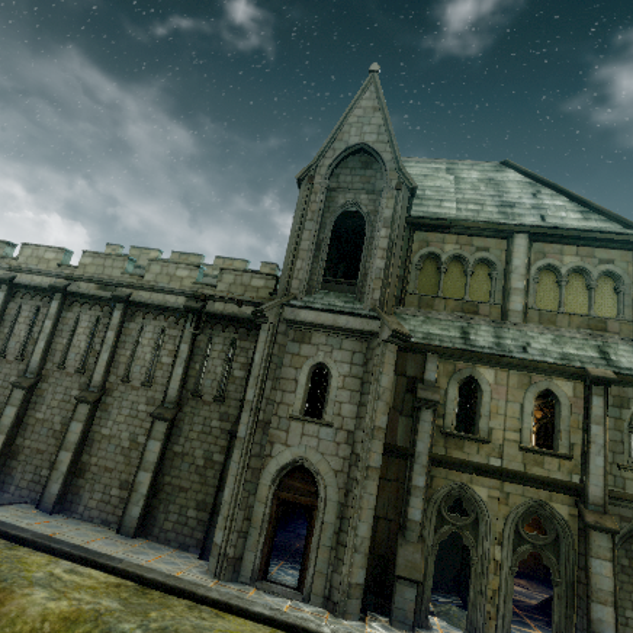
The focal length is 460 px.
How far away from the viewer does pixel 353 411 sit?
1526cm

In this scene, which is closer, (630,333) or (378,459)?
(378,459)

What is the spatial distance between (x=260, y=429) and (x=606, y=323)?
12709 mm

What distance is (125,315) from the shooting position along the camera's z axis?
766 inches

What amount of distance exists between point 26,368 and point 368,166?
54.6ft

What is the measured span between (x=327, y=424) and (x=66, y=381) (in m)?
11.7

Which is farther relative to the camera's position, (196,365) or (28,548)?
(196,365)

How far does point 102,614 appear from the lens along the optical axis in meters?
9.97

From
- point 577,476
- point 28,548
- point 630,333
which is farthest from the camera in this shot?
point 630,333

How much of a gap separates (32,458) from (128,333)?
625 cm

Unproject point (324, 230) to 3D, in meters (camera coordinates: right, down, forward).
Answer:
(0.21, -3.29, 17.69)

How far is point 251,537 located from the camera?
14.4m

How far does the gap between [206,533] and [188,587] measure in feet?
11.8

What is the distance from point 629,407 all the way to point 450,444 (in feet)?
17.7

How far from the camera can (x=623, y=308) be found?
1776 cm

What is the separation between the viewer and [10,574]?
421 inches

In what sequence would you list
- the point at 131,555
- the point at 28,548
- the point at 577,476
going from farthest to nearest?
the point at 577,476, the point at 131,555, the point at 28,548

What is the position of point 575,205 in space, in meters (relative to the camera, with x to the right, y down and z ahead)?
(10.58, -4.64, 20.55)

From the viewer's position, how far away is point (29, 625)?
929cm

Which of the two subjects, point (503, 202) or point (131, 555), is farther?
point (503, 202)

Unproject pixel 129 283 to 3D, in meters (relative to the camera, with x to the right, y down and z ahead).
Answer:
(-8.24, -1.45, 19.55)

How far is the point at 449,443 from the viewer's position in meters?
15.6

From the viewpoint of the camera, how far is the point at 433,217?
19.2 metres
